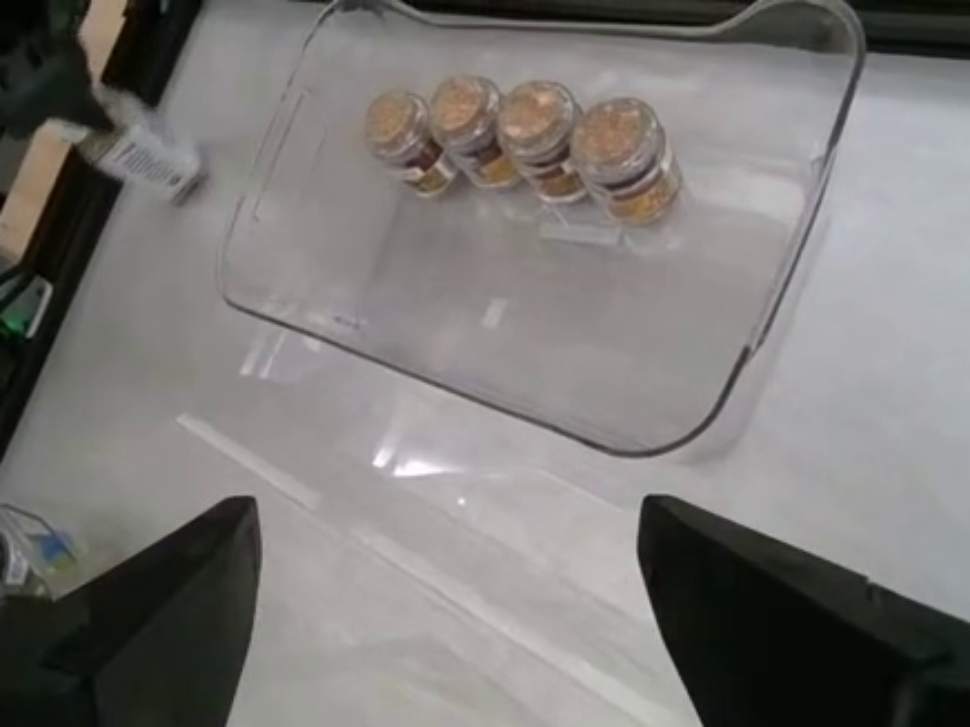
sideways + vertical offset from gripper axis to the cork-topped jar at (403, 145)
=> That's 0.3 cm to the left and 4.9 cm up.
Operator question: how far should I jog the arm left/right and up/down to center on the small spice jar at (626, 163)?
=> Slide 9.2 cm to the right and 4.3 cm up.
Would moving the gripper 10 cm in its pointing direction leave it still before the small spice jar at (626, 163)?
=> yes
